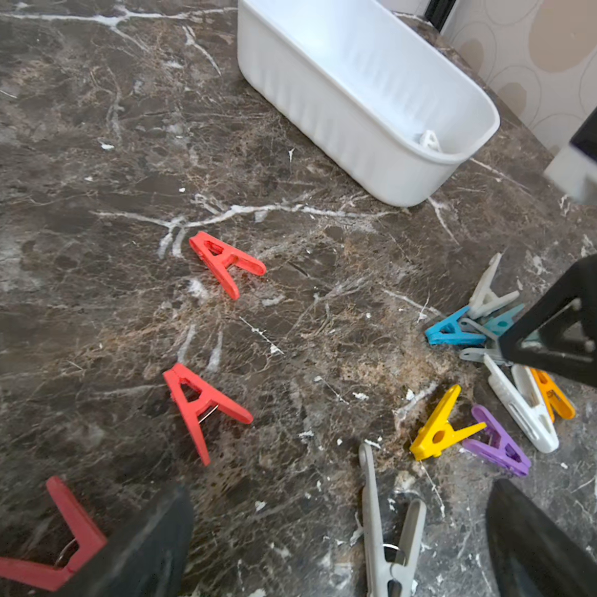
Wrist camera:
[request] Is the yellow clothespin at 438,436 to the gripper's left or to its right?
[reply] It's right for the yellow clothespin at 438,436.
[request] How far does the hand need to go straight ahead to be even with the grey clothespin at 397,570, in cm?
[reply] Approx. 3.1 cm.
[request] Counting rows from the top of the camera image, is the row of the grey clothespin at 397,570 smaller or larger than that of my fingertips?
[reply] The row number is larger for the grey clothespin at 397,570.
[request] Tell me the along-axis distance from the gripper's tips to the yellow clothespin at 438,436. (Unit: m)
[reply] The yellow clothespin at 438,436 is 0.094 m ahead.
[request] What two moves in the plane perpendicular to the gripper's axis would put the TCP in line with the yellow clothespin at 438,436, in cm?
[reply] Move 6.3 cm right and 7.6 cm down.
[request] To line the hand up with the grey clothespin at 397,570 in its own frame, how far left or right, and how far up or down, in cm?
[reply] Go 2.9 cm right and 9.2 cm down.
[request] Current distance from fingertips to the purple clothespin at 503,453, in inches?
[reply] I'd put it at 6.7 in.
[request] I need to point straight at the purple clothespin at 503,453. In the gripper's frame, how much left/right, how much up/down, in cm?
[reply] Go 10.7 cm right and 9.1 cm down.
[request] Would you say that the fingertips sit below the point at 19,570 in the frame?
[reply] No.
